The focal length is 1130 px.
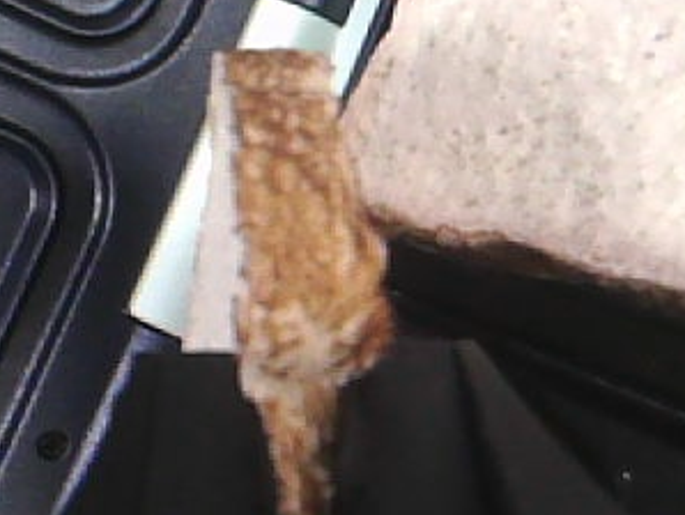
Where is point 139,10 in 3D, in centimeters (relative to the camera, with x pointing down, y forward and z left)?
(-5.3, 23.7, 4.4)

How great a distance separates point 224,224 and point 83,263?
0.131 meters

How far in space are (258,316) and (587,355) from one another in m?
0.080

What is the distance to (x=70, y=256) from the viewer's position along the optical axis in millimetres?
240

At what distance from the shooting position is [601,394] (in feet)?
0.569

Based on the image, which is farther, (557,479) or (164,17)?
(164,17)

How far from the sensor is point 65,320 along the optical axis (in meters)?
0.241

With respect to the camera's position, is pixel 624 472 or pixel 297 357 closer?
pixel 297 357

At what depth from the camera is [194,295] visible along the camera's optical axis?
0.225 meters

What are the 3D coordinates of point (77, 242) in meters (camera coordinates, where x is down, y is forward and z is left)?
(-0.003, 0.240, 0.057)

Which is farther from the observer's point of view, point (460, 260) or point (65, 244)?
point (65, 244)

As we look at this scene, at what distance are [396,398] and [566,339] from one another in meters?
0.076

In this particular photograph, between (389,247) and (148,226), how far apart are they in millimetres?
58

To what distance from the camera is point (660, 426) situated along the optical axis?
0.165 metres

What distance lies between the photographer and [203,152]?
0.247 meters

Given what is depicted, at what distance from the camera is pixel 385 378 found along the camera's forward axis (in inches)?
4.42

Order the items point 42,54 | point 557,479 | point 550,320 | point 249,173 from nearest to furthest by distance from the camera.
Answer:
1. point 557,479
2. point 249,173
3. point 550,320
4. point 42,54

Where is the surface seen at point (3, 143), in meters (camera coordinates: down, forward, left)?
(-0.024, 0.232, 0.071)

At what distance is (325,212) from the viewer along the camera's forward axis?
0.381 ft

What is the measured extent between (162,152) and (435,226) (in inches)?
3.33

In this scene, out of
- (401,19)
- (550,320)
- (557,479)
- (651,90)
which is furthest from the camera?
(401,19)

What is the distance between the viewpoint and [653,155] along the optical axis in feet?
0.502
